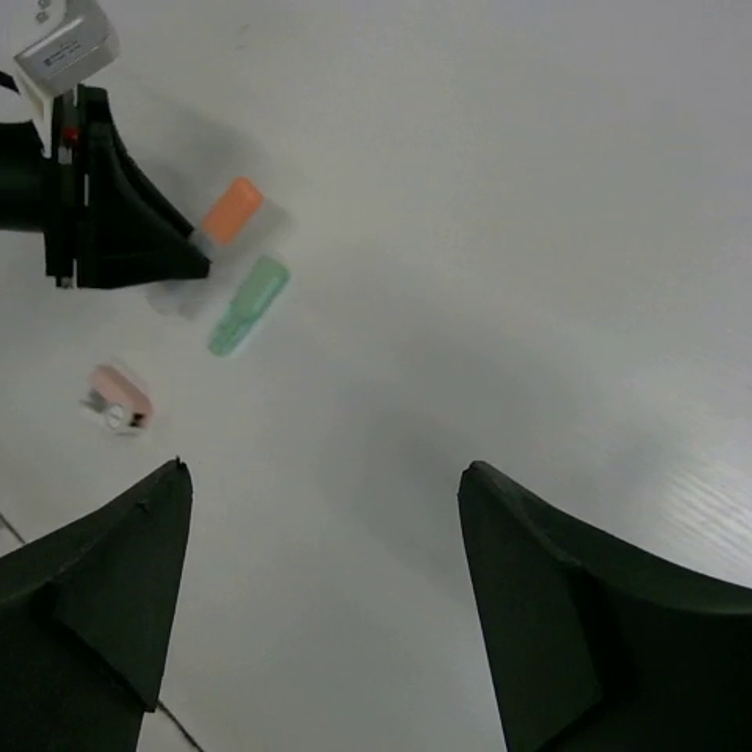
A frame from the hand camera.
Measure the sideways offset of the orange cap from the jaws.
Answer:
Left by 5.8 cm
what is distance of the orange cap to the camera
Answer:
About 40.1 cm
